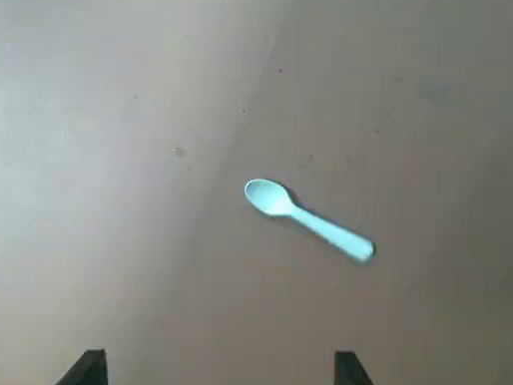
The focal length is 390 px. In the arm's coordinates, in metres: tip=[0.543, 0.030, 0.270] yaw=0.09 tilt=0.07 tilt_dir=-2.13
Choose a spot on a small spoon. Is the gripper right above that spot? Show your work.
Small spoon: pixel (308, 218)
Spot straight below the gripper: (247, 229)
Offset right in the picture ≈ 0.064 m
Offset up in the picture ≈ 0.012 m
Picture right, in the arm's axes = (cos(yaw), sin(yaw)) = (cos(0.09), sin(0.09)) = (0.996, 0.090)
Picture up, in the arm's axes = (-sin(yaw), cos(yaw)) = (-0.090, 0.996)
Move = offset right × picture right + offset up × picture up = 0.064 × (0.996, 0.090) + 0.012 × (-0.090, 0.996) = (0.063, 0.018) m
New position = tip + move = (0.543, 0.030) + (0.063, 0.018) = (0.606, 0.048) m
Length of the move = √(0.063² + 0.018²) = 0.066 m
Lined up (within 0.02 m)? 0.066 ≥ 0.02, so no
